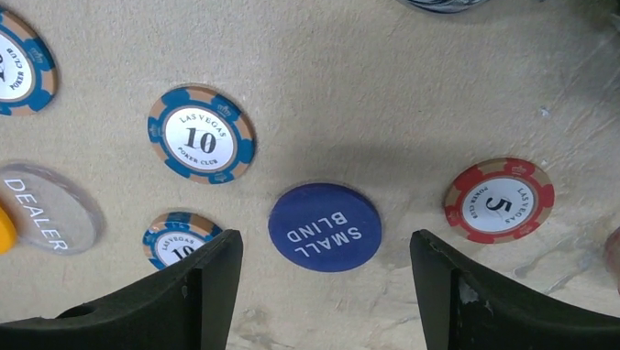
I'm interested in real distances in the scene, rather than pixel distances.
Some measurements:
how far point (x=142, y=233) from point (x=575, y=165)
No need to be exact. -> Roughly 7 inches in a straight line.
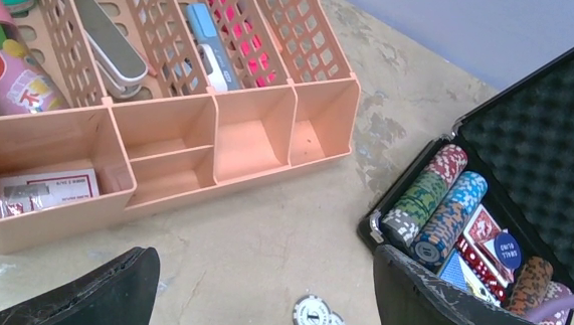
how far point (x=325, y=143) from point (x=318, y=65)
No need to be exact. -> Roughly 3 inches in a straight line.
